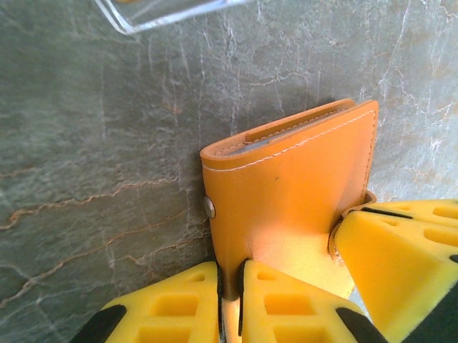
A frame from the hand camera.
Q1. Does the card holder @ (286,186) lie closer than 67 millimetres to the tips of the claw? Return a boolean.
A1. true

